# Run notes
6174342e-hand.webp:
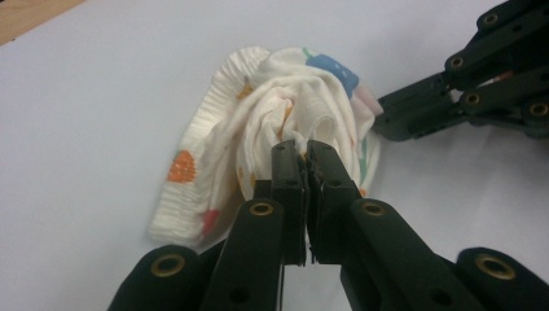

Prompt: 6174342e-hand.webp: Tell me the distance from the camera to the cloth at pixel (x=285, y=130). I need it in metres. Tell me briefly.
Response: 0.115 m or so.

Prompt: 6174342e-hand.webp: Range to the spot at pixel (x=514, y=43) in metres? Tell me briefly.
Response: Maybe 0.121 m.

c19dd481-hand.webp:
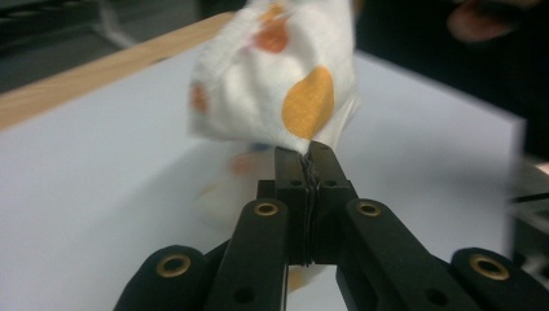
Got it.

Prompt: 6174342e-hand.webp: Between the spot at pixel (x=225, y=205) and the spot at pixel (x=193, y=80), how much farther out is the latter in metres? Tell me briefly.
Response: 0.063 m farther.

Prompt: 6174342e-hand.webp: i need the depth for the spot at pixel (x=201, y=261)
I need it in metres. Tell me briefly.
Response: The spot at pixel (x=201, y=261) sits about 0.061 m away.

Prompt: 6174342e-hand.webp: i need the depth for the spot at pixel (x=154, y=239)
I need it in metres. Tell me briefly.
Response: Depth: 0.134 m.

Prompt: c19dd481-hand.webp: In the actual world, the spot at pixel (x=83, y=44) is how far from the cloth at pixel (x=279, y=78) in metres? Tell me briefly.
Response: Roughly 1.927 m.

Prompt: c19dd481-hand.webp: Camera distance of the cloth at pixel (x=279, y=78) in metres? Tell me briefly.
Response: Roughly 0.117 m from the viewpoint.

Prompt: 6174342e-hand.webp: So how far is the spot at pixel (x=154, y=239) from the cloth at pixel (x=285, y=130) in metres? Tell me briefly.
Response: About 0.082 m.

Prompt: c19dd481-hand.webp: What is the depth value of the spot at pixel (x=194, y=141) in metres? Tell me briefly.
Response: 0.328 m from the camera.

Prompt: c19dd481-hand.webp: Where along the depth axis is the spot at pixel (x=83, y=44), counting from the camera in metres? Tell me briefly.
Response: Estimated at 1.588 m.

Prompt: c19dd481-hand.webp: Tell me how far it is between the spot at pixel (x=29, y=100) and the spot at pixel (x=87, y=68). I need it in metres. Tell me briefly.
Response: That's roughly 0.096 m.

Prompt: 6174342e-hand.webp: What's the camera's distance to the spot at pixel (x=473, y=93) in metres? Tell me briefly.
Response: It's about 0.124 m away.

